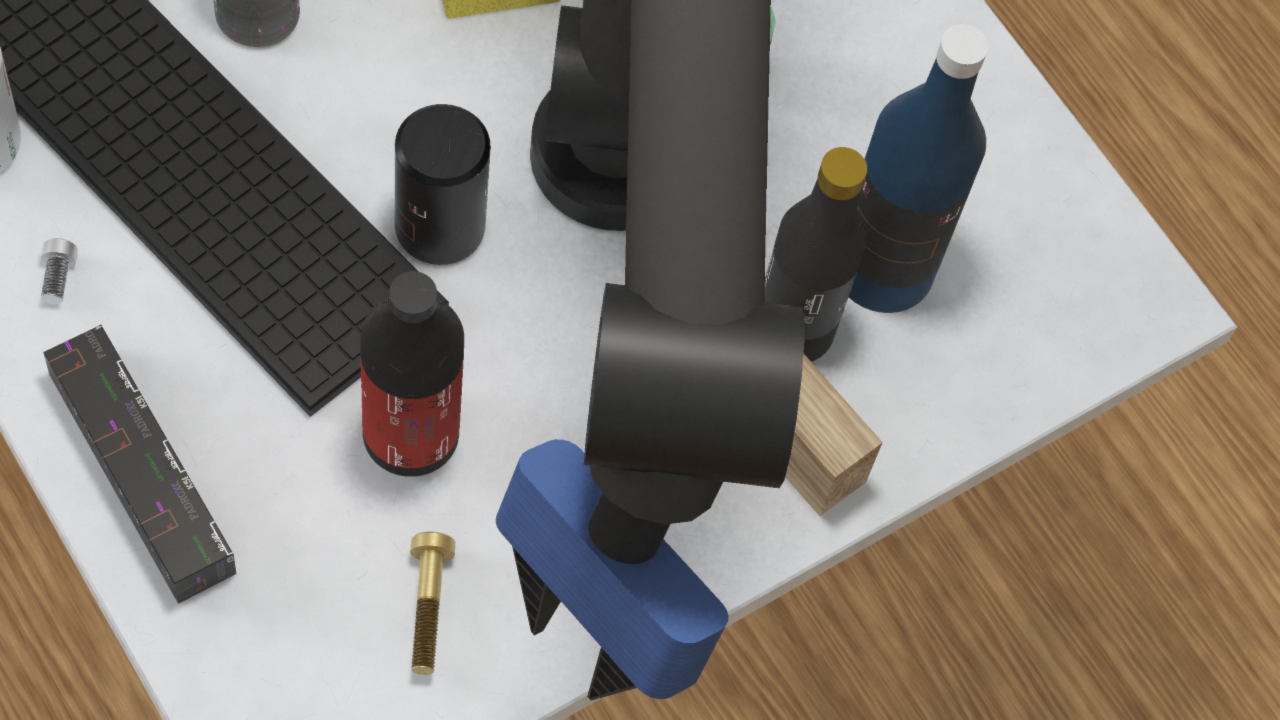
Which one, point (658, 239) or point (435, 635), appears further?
point (435, 635)

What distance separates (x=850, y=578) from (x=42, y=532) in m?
0.811

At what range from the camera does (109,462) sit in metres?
1.743

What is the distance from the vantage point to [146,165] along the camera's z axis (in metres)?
1.868

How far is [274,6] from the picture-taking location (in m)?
1.892

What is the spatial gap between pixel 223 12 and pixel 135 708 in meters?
0.858

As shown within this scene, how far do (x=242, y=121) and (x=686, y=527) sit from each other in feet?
1.459

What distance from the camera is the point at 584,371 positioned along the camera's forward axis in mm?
1845

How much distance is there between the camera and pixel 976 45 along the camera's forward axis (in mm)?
1634

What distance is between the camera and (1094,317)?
1900 millimetres

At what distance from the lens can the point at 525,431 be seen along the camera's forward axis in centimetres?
182.1

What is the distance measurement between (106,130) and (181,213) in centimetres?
8.9

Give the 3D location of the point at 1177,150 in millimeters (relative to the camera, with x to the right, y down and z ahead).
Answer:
(599, -234, 2882)

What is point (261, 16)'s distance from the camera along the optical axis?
189.7 cm

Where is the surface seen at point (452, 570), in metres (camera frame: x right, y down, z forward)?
(-0.128, 0.144, 1.770)

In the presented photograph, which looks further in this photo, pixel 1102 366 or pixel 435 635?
pixel 1102 366

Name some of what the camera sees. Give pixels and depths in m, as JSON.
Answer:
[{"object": "bottle", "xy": [411, 378], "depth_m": 1.661}]
